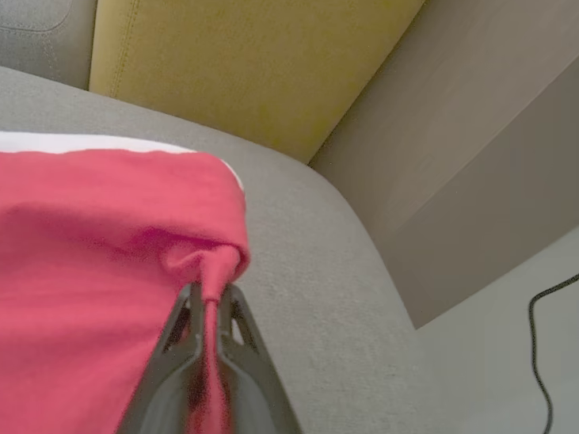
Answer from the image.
Between the surface at (x=168, y=70) and the grey sofa cushion at (x=333, y=278), which is nearer the lens? Going with the grey sofa cushion at (x=333, y=278).
Work out how far the surface at (x=260, y=123) is from the camera's viewpoint. Measure in cm. A rough figure will do. About 52 cm.
distance from the grey sofa cushion at (x=333, y=278) to the surface at (x=260, y=123) (cm)? A rough figure will do. Around 28 cm.
How far away does the surface at (x=507, y=394) sit from the point where this was shot (cm)? A rough figure will do. Roughly 56 cm.
Is the surface at (x=505, y=216) more than 20 cm from where the picture was taken? Yes
